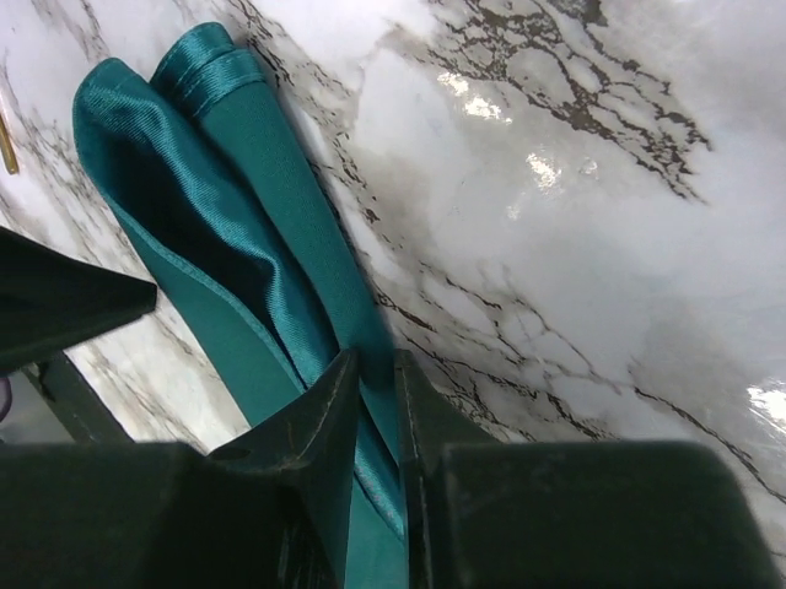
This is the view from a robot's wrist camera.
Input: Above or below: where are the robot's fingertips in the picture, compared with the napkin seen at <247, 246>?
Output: Below.
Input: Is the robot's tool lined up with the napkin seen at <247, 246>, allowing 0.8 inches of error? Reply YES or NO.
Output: NO.
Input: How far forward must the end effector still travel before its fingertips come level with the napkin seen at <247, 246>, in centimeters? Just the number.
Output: 2.4
